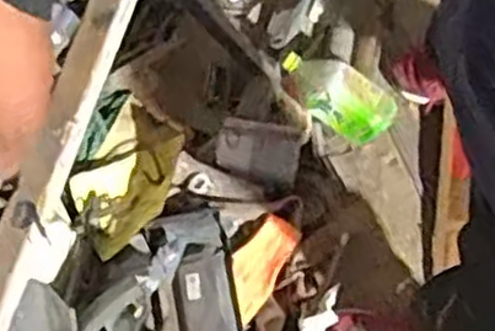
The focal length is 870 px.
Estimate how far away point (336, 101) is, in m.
1.45
